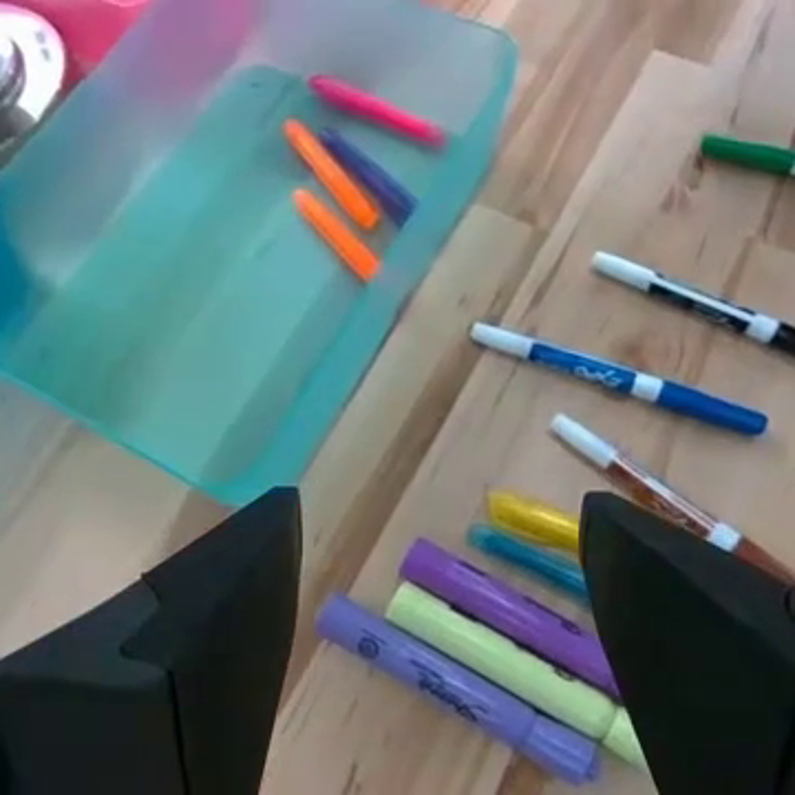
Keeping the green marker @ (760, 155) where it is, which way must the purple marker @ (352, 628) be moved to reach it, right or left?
Right
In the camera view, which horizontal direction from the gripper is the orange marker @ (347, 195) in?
Left
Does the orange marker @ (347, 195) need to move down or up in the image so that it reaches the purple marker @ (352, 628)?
Down
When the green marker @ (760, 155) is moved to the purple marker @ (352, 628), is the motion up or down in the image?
Down
